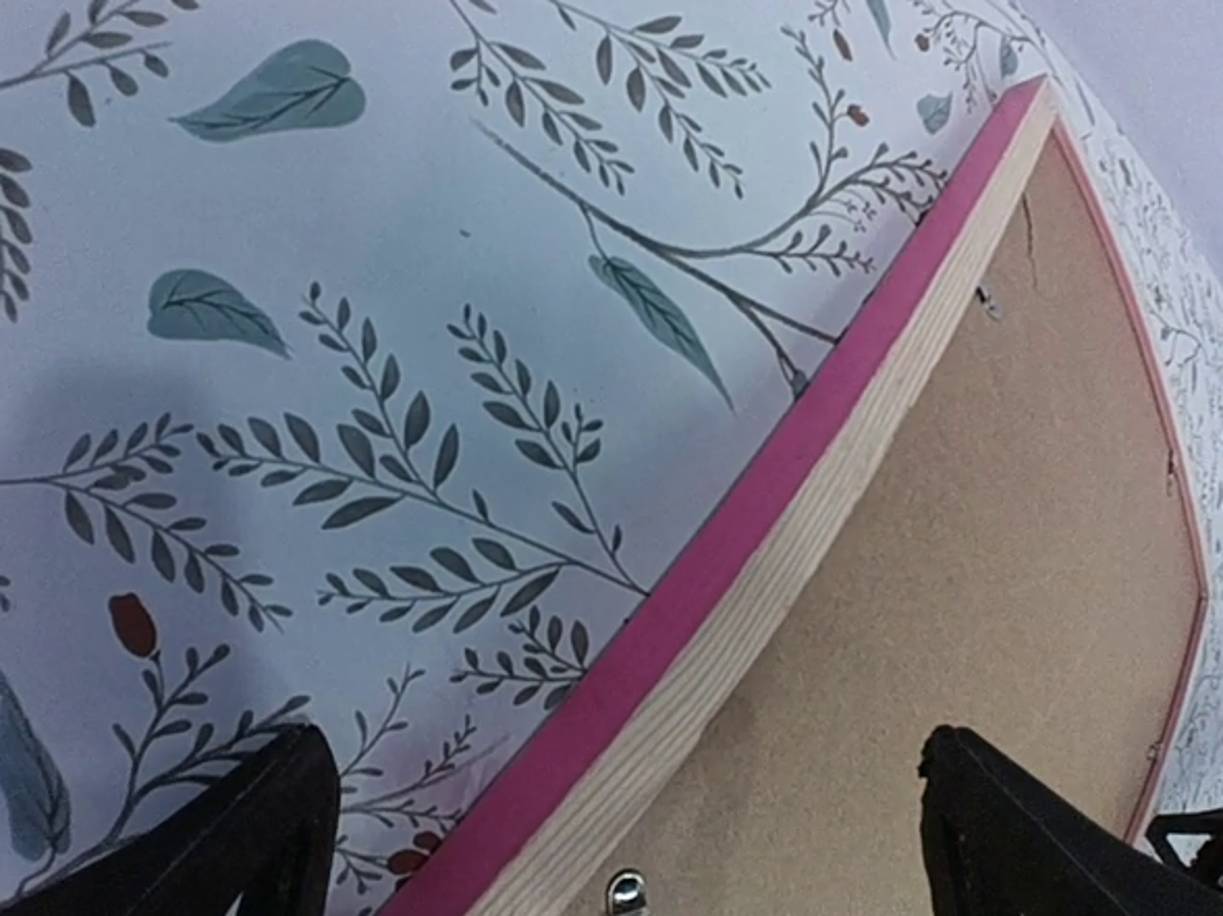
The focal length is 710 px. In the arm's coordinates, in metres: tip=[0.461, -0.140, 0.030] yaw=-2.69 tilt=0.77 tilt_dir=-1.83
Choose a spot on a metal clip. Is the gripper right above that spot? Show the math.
Metal clip: at (628, 898)
Spot straight below the gripper: (589, 755)
Error right in the picture ≈ 0.010 m
Error up in the picture ≈ -0.034 m
Picture right, in the arm's axes = (cos(yaw), sin(yaw)) = (cos(-2.69), sin(-2.69)) = (-0.900, -0.436)
Picture up, in the arm's axes = (-sin(yaw), cos(yaw)) = (0.436, -0.900)
Move = error right × picture right + error up × picture up = 0.010 × (-0.900, -0.436) + (-0.034) × (0.436, -0.900) = (-0.024, 0.026) m
New position = tip + move = (0.461, -0.140) + (-0.024, 0.026) = (0.437, -0.114) m
Distance to move = √((-0.024)² + 0.026²) = 0.035 m
Lined up (within 0.02 m)? 0.035 ≥ 0.02, so no
